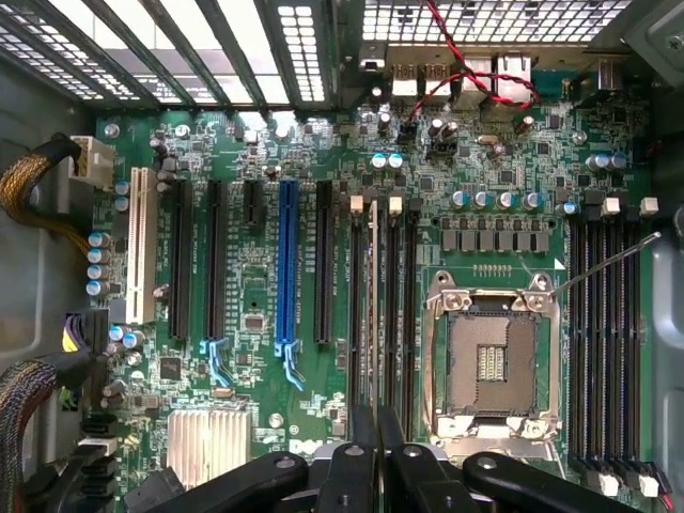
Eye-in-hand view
Does the surface at (280, 75) or the surface at (447, 313) sit farther from the camera? Use a full sentence.
=> Checking the surface at (280, 75) against the surface at (447, 313), the farther from the camera turns out to be the surface at (447, 313).
What's the depth of the surface at (321, 268) in this frame? Use a full sentence.
=> The surface at (321, 268) lies at roughly 0.234 meters from the camera.
Tell me whether the surface at (177, 493) is closer to the camera than the surface at (512, 342).
=> Yep
Taking 0.097 meters as the threshold, is the surface at (286, 244) beyond it from the camera?
=> Yep
Give me the range from the camera to the surface at (612, 353). Use a full sentence.
=> From where the picture was taken, the surface at (612, 353) is about 0.231 meters away.
